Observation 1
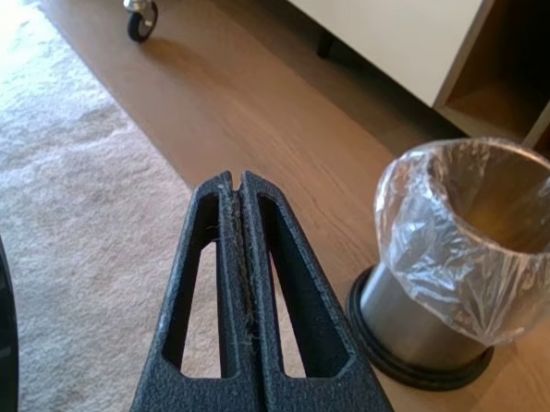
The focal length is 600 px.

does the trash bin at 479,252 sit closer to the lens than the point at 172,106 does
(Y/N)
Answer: Y
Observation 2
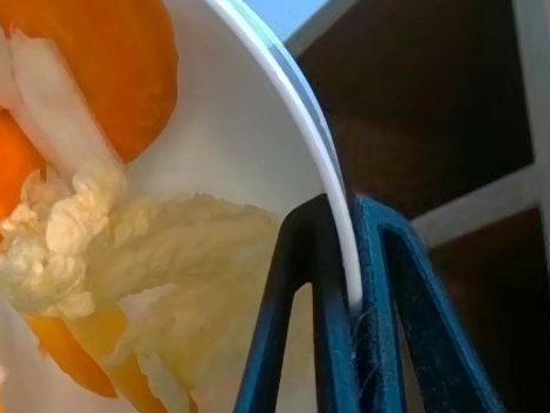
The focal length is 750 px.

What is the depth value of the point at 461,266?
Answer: ~40.5 cm
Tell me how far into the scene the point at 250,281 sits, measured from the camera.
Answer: ~14.4 cm
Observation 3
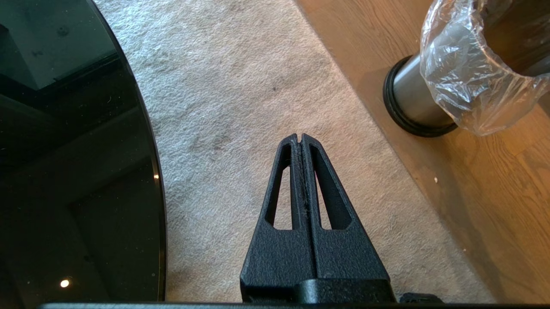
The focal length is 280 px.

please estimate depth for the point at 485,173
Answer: ~71.9 cm
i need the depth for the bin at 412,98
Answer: ~66.9 cm
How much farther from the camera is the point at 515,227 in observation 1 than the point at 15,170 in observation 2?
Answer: 71.3 cm
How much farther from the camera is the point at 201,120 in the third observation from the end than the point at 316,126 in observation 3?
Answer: 53.9 cm
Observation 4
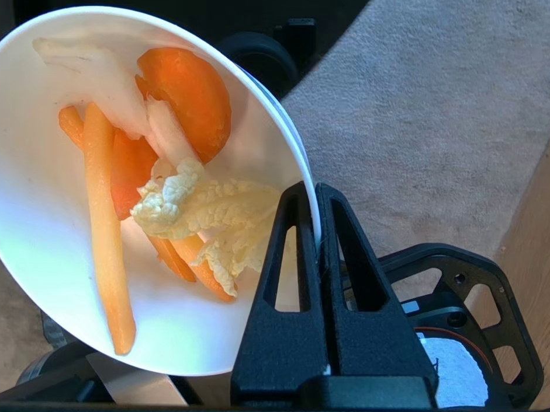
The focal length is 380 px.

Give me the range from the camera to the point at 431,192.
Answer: ~73.5 cm
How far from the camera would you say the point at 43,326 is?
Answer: ~91.4 cm
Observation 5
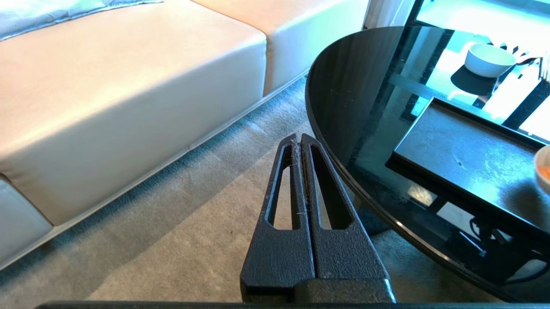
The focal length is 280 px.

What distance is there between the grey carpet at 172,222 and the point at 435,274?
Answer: ~80.2 cm
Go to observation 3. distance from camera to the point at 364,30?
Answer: ~78.8 cm
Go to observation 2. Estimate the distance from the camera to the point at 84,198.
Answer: ~13.7 cm
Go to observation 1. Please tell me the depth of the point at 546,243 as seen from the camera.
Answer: ~80.9 cm
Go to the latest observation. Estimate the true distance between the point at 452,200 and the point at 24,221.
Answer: ~85.9 cm
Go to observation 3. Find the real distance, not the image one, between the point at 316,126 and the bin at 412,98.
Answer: ~23.6 cm
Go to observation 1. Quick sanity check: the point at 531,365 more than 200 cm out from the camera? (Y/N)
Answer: N
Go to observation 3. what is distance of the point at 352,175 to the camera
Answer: ~70.3 cm
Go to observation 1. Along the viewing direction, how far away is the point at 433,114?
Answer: ~140.1 cm
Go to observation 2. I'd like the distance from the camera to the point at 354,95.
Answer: ~59.9 cm
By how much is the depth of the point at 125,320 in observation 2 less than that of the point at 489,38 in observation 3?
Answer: 41.1 cm
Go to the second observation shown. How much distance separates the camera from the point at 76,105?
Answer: ~13.5 cm
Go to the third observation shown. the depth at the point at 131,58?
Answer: ~73.4 cm
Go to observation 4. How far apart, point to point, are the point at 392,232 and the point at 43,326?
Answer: ~85.2 cm
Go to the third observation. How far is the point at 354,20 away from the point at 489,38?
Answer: ~34.6 cm
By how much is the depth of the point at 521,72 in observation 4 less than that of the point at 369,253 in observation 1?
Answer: 45.0 cm
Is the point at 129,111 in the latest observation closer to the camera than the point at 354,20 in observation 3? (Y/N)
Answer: Y
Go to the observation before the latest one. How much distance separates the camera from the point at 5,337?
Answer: ~94.3 cm
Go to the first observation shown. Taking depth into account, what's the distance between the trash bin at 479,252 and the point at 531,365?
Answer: ~38.5 cm
